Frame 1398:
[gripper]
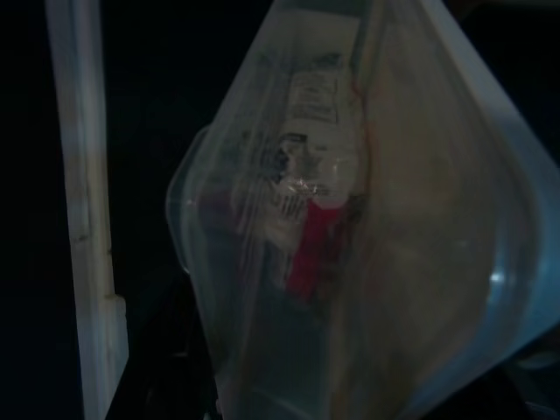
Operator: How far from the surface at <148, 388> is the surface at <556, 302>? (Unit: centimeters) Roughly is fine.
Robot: 10
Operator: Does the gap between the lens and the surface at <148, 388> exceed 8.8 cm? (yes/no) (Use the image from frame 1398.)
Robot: no
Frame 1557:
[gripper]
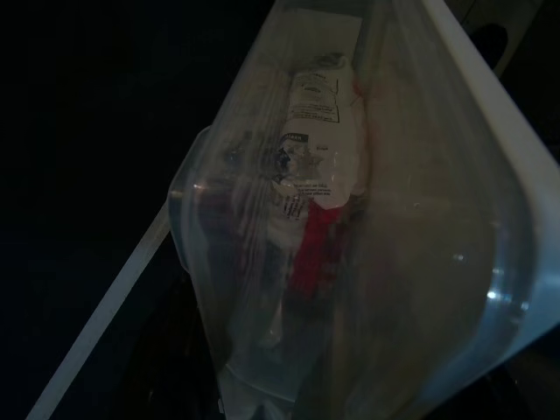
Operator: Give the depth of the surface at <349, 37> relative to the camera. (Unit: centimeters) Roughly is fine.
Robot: 24
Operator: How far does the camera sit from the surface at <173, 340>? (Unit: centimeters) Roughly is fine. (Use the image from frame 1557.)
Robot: 7
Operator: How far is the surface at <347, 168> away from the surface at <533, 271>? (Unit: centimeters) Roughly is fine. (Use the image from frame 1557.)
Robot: 9
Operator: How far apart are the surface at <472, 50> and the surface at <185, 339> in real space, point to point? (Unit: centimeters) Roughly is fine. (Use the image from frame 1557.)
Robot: 12
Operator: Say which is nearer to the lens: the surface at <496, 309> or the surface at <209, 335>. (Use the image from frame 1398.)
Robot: surface at <209, 335>
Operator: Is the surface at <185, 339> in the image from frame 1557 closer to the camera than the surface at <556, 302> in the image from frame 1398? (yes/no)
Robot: yes
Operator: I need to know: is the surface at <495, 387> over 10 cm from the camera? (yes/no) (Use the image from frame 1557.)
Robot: no
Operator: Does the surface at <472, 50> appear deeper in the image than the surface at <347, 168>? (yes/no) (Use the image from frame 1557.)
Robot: no
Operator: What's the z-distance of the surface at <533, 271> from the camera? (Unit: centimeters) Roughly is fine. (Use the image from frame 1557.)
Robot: 9
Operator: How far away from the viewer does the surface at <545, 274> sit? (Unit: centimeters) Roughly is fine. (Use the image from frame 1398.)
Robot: 9
